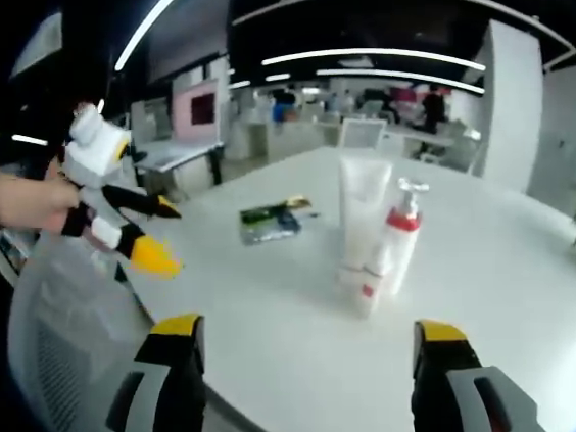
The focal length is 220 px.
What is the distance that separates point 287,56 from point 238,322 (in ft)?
15.321

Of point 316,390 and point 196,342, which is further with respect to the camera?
point 316,390

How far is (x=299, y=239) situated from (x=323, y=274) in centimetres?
10.4

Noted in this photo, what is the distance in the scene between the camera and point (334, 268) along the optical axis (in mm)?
338

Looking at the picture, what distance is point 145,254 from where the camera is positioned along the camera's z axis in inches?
6.70

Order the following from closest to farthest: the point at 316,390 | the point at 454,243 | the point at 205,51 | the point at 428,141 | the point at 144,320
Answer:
the point at 316,390
the point at 144,320
the point at 454,243
the point at 205,51
the point at 428,141

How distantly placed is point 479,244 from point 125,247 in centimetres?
61.0

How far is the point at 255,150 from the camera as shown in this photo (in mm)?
3526

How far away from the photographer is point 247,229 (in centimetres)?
45.4

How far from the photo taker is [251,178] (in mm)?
768

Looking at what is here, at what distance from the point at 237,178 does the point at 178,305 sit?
56.7 cm

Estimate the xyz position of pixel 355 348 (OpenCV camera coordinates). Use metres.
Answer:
(0.076, 0.155, 0.210)

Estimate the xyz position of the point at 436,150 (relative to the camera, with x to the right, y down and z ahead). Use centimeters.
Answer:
(164.7, -75.6, 193.7)

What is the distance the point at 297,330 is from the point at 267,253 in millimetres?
166

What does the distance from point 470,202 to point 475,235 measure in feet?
0.755

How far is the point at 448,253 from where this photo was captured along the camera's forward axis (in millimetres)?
332

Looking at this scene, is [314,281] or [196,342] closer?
[196,342]

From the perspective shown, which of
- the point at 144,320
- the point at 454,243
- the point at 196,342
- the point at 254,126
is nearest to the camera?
the point at 196,342

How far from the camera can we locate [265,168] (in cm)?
87.0

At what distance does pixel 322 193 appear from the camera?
23.74 inches

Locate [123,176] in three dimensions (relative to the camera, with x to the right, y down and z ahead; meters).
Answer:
(-1.303, -0.317, 1.317)

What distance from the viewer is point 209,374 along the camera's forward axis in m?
0.188

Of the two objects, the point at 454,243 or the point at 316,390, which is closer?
the point at 316,390
